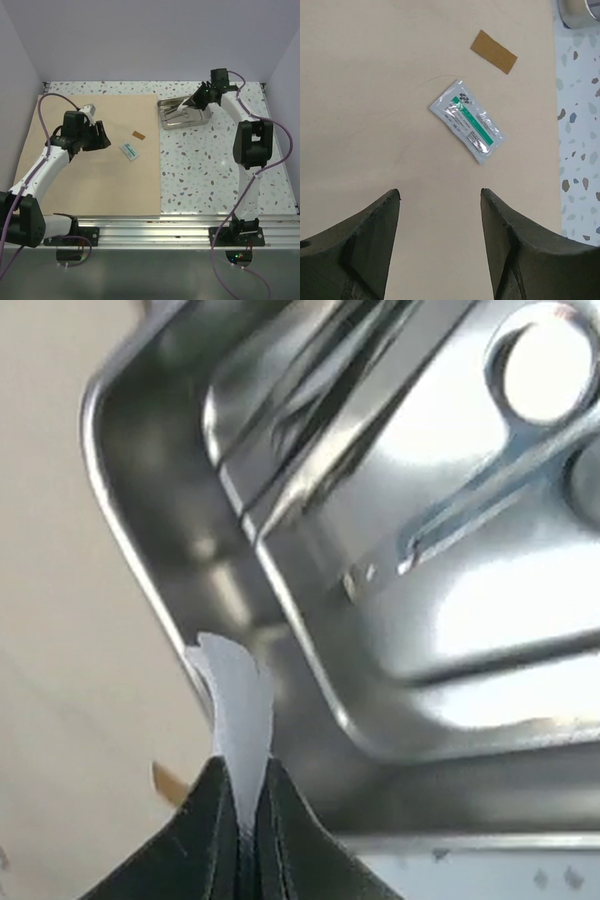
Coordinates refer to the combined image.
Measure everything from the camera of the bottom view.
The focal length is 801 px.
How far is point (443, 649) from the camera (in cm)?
23.6
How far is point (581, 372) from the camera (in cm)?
17.5
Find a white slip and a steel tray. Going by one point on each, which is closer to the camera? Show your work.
White slip: pixel (233, 700), depth: about 14.3 cm
Steel tray: pixel (568, 771), depth: about 22.4 cm
Compare the depths: 14.3 < 22.4
Answer: white slip
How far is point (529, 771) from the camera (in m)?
0.231
